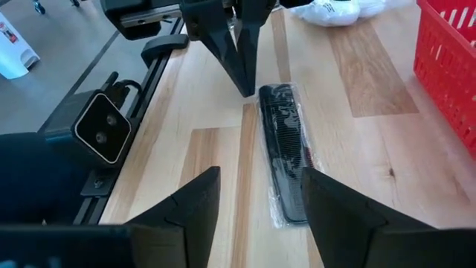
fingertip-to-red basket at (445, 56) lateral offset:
119mm right
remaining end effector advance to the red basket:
62mm
